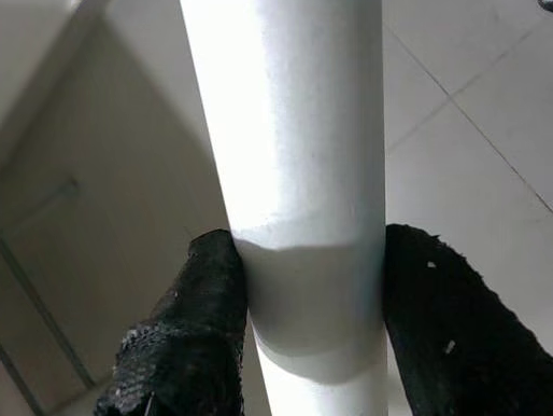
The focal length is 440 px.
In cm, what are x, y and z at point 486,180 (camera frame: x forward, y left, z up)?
(68.6, -33.3, 4.3)

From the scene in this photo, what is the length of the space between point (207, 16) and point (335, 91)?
0.024 metres

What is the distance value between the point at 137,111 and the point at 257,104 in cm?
88.8

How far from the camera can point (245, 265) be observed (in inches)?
3.50

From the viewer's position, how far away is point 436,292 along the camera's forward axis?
2.83 inches

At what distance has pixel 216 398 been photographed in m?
0.061

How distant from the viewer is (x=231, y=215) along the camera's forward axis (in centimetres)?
8.6

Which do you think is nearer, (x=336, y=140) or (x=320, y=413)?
(x=336, y=140)

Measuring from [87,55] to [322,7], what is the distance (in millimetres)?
998

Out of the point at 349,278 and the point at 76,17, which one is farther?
the point at 76,17

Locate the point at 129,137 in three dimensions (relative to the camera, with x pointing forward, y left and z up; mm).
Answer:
(911, 304, 145)

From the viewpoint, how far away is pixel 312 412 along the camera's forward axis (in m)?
0.102

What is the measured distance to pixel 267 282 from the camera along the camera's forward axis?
0.283ft

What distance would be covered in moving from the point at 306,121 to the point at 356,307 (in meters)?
0.040

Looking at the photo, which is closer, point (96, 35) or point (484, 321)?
point (484, 321)

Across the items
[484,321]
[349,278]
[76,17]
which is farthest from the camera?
[76,17]

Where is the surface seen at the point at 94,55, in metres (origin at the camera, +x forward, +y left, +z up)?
(0.921, 0.383, 0.319)

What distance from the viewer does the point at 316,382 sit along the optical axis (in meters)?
0.097

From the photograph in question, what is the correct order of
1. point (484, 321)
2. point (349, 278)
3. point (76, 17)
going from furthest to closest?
1. point (76, 17)
2. point (349, 278)
3. point (484, 321)

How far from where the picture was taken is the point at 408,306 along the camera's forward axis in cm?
7.8

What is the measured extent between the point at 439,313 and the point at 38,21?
0.945 m

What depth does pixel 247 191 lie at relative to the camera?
79mm

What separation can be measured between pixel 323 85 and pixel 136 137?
0.895 m
